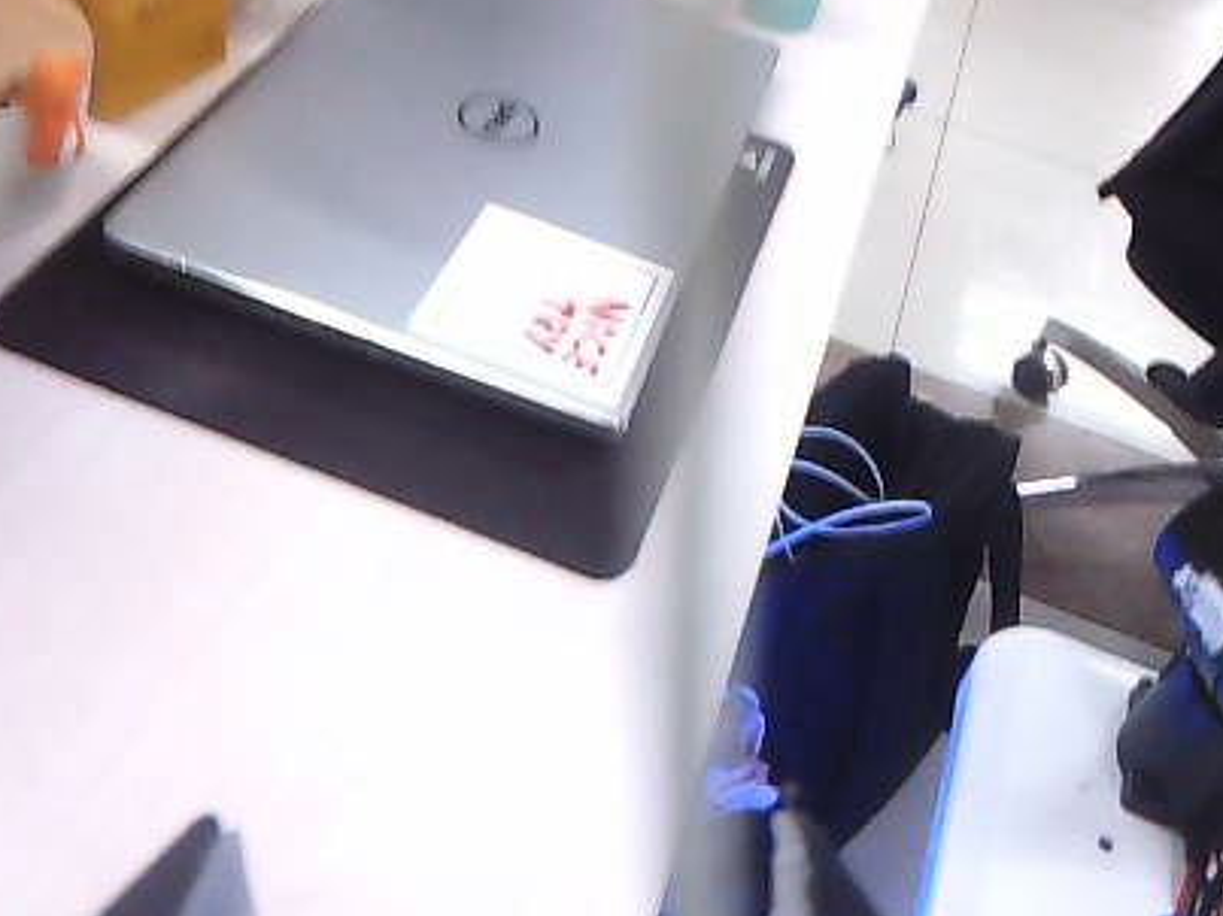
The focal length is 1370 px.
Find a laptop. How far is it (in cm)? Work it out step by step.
Location: (471, 171)
Edge pixels: (254, 73), (703, 248)
Size in the image = sqrt((703 - 254)^2 + (248 - 73)^2) = 482 px
Physical size ≈ 23.2 cm
Depth = focal length * physical size / size in the image = 1370 * 23.2 / 482 = 65.9 cm
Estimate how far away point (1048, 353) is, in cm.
178.9
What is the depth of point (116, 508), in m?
0.488
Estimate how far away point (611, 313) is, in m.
0.587
